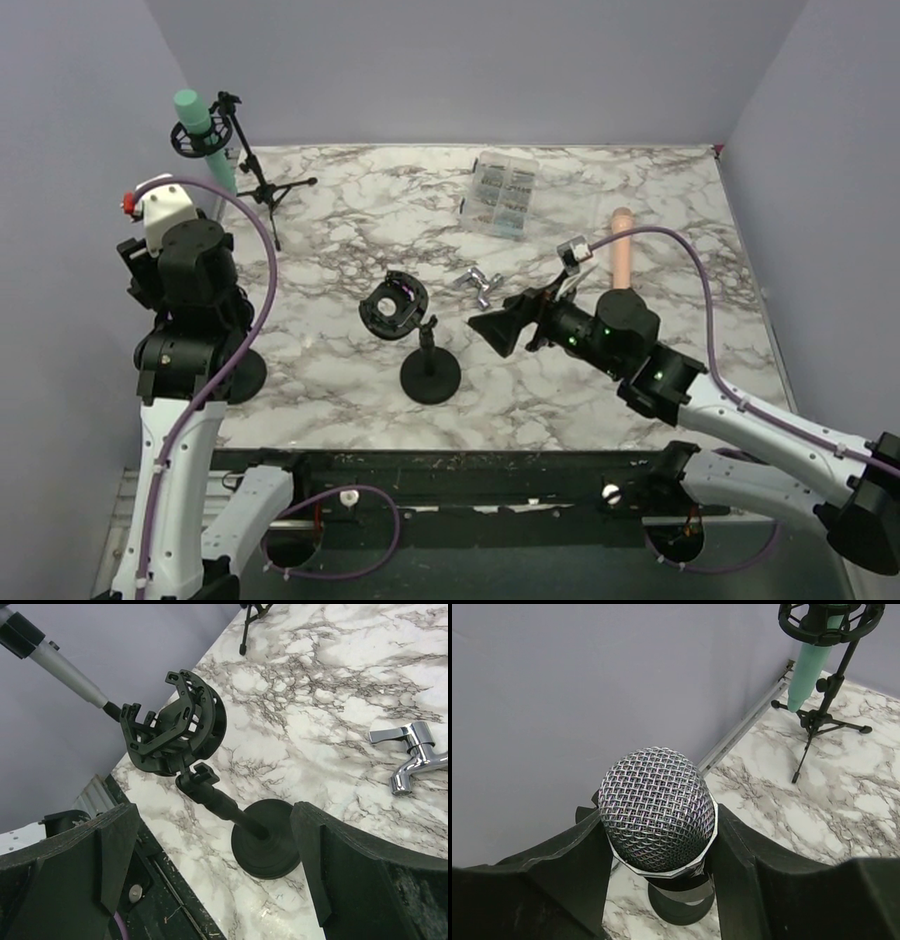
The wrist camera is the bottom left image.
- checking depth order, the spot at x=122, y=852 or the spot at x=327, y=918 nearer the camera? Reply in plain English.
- Depth-wise, of the spot at x=122, y=852 and the spot at x=327, y=918, the nearer is the spot at x=327, y=918.
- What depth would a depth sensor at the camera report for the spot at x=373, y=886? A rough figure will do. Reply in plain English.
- The camera sees the spot at x=373, y=886 at a depth of 7 cm.
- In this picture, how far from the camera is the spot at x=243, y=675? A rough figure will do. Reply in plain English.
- Seen from the camera, the spot at x=243, y=675 lies at a depth of 58 cm.
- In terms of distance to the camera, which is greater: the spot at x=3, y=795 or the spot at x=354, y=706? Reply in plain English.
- Checking the spot at x=3, y=795 against the spot at x=354, y=706, the farther from the camera turns out to be the spot at x=3, y=795.
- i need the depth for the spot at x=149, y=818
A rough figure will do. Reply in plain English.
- The spot at x=149, y=818 appears at a camera distance of 53 cm.
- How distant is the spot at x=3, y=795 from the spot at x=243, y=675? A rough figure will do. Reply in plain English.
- The spot at x=3, y=795 lies at a distance from the spot at x=243, y=675 of about 60 cm.
